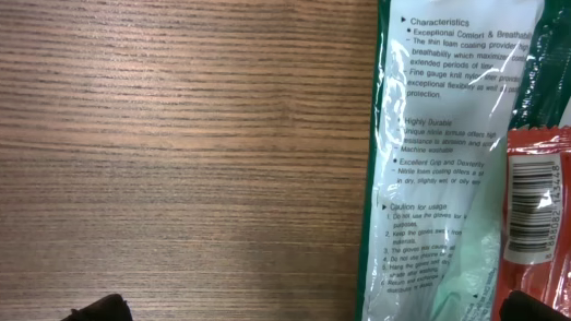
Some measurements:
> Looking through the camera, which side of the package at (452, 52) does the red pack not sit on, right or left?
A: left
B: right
A
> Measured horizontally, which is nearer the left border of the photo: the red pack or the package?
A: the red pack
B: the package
B
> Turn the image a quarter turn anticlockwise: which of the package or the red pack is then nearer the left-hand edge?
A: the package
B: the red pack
A
